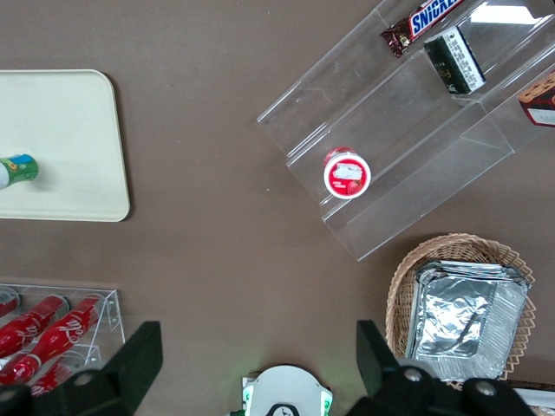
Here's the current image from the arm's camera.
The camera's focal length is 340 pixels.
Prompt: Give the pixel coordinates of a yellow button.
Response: can't see any yellow button

Prompt: From the camera, how far is the surface at <304, 100>? [cm] Digits only.
Response: 53.5

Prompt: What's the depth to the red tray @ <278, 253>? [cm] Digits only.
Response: not in frame

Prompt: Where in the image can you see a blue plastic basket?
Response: can't see any blue plastic basket

Prompt: Give the pixel coordinates of any tray.
Response: <65, 131>

